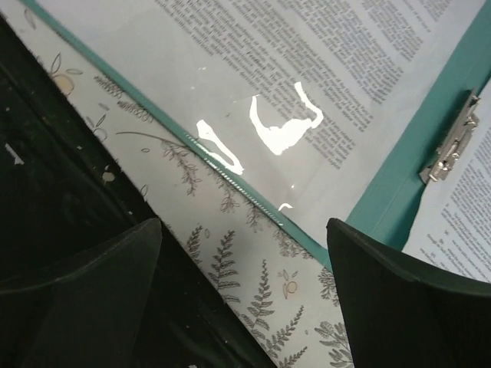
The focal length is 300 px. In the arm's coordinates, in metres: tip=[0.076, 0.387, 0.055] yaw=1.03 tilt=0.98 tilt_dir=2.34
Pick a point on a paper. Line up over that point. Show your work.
Paper: pixel (299, 92)
Going straight down, the gripper lands at: (224, 222)
Gap right in the image: about 0.049 m
Gap up in the image: about 0.084 m
Image right, in the arm's axes = (cos(yaw), sin(yaw)) = (cos(1.03), sin(1.03)) = (0.515, 0.857)
Image up, in the arm's axes = (-sin(yaw), cos(yaw)) = (-0.857, 0.515)
Move = gap right * image right + gap up * image up = 0.049 * (0.515, 0.857) + 0.084 * (-0.857, 0.515) = (-0.047, 0.085) m
New position = tip + move = (0.076, 0.387) + (-0.047, 0.085) = (0.029, 0.472) m
Length of the move = sqrt((-0.047)^2 + 0.085^2) = 0.097 m
Lined up before the move (within 0.02 m)? 0.097 >= 0.02, so no
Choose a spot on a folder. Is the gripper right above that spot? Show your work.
Folder: pixel (384, 211)
Going straight down, the gripper lands at: (224, 222)
Gap right in the image: about 0.124 m
Gap up in the image: about 0.006 m
Image right, in the arm's axes = (cos(yaw), sin(yaw)) = (cos(1.03), sin(1.03)) = (0.515, 0.857)
Image up, in the arm's axes = (-sin(yaw), cos(yaw)) = (-0.857, 0.515)
Move = gap right * image right + gap up * image up = 0.124 * (0.515, 0.857) + 0.006 * (-0.857, 0.515) = (0.059, 0.109) m
New position = tip + move = (0.076, 0.387) + (0.059, 0.109) = (0.135, 0.496) m
Length of the move = sqrt(0.059^2 + 0.109^2) = 0.124 m
Lined up (within 0.02 m)? 0.124 >= 0.02, so no
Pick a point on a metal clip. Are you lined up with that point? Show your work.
Metal clip: pixel (449, 152)
Going straight down, the gripper lands at: (224, 222)
Gap right in the image: about 0.193 m
Gap up in the image: about 0.054 m
Image right, in the arm's axes = (cos(yaw), sin(yaw)) = (cos(1.03), sin(1.03)) = (0.515, 0.857)
Image up, in the arm's axes = (-sin(yaw), cos(yaw)) = (-0.857, 0.515)
Move = gap right * image right + gap up * image up = 0.193 * (0.515, 0.857) + 0.054 * (-0.857, 0.515) = (0.053, 0.193) m
New position = tip + move = (0.076, 0.387) + (0.053, 0.193) = (0.129, 0.580) m
Length of the move = sqrt(0.053^2 + 0.193^2) = 0.200 m
Lined up (within 0.02 m)? 0.200 >= 0.02, so no
